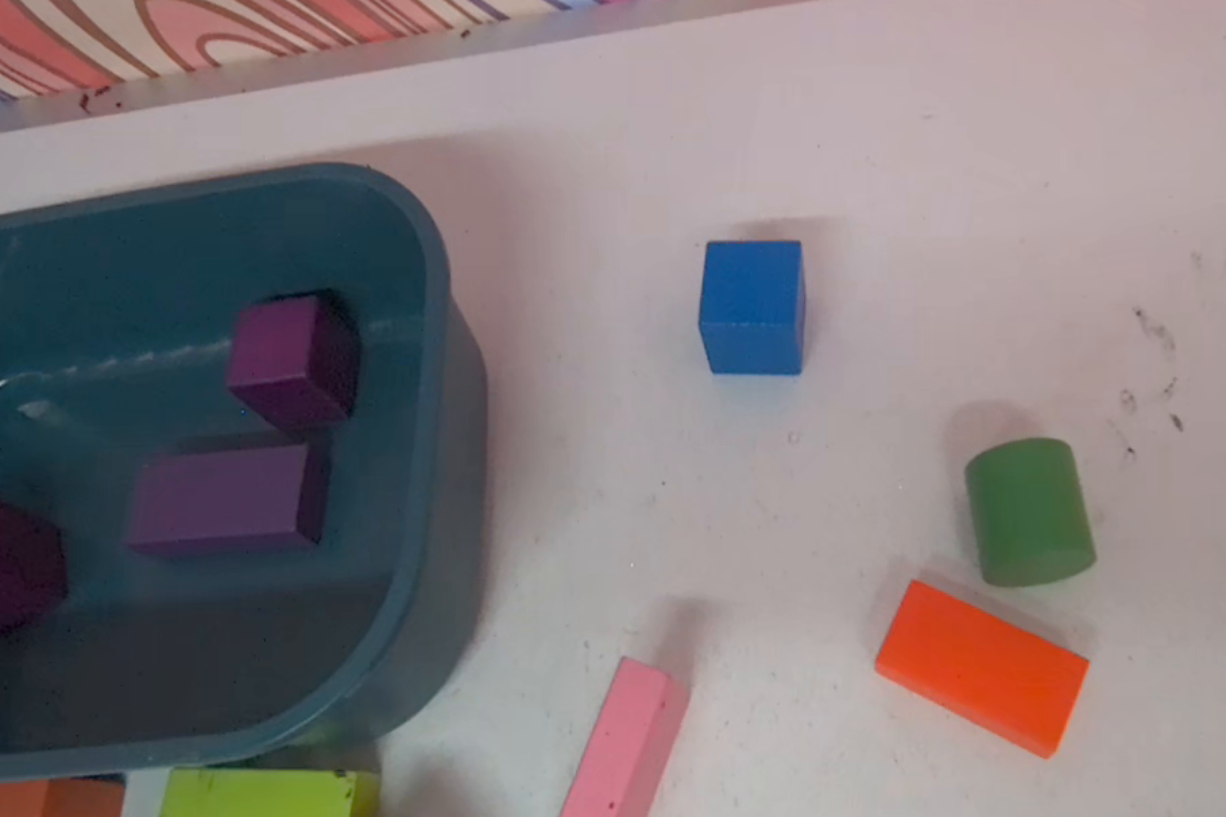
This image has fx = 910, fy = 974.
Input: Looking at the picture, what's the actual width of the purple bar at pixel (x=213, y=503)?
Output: 0.033 m
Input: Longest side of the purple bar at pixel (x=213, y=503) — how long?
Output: 0.066 m
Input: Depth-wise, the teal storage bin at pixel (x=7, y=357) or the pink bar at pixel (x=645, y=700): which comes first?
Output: the pink bar
